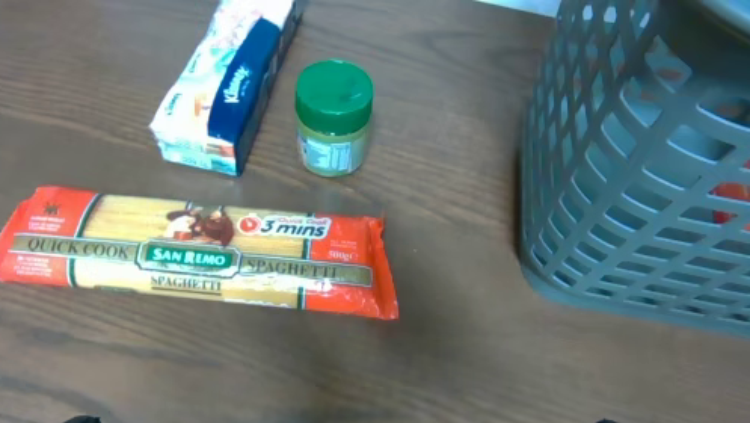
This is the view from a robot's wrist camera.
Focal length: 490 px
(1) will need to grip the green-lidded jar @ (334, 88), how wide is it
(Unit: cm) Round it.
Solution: Looks like 6 centimetres.
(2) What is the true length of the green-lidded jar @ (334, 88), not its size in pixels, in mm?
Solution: 99 millimetres end to end.
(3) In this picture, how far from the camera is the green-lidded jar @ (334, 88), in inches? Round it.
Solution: Close to 16 inches.
